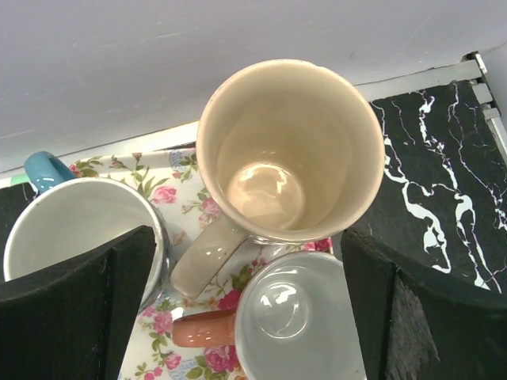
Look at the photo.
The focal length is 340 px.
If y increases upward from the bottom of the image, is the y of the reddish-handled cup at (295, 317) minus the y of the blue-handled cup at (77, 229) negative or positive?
negative
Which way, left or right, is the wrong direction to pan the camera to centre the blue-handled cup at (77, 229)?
right
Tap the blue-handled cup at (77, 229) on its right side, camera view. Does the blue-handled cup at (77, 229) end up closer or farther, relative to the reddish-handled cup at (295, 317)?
farther
